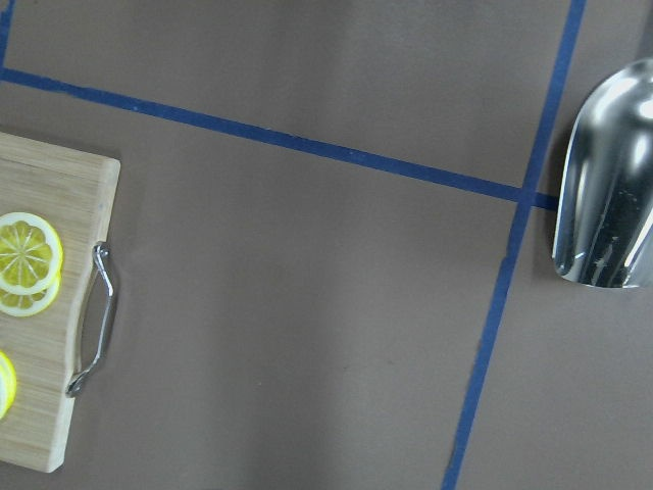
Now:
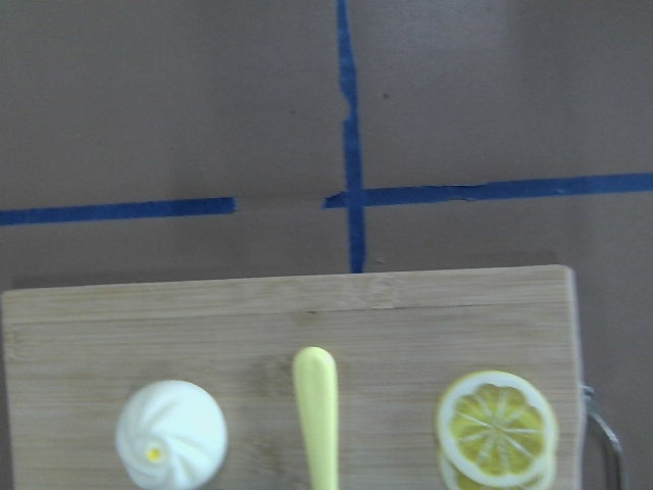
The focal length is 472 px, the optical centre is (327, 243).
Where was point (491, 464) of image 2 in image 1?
[11, 277]
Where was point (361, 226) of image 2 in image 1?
out of view
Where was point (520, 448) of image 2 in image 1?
[32, 270]
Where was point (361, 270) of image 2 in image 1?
out of view
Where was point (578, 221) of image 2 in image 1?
[139, 133]
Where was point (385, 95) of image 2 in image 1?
[36, 1]
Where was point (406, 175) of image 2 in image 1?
[35, 65]
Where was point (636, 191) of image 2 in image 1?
[182, 123]
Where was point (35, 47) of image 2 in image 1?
out of view
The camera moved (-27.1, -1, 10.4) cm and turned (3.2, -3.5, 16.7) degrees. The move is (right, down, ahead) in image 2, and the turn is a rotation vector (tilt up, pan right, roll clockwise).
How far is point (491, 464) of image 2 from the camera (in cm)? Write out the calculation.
Match in image 1: (11, 277)
Lens distortion: small
With the camera's turn undone = (11, 277) rotated by (-3.2, 3.5, -16.7) degrees = (74, 385)
Shift in x = 74 − 491 = -417 px
Pixels from centre = 74 − 327 = -253 px
Depth = (focal length × move right − pixels from centre × move ahead) / shift = (472 × (-27.1) − (-253) × 10.4) / (-417) = (-12791.2 − (-2631.2)) / (-417) = -10160 / (-417) = 24.4 cm
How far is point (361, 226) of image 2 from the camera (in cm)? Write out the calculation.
Match in image 1: out of view, so can't triangulate
Depth ≈ 27.4 cm
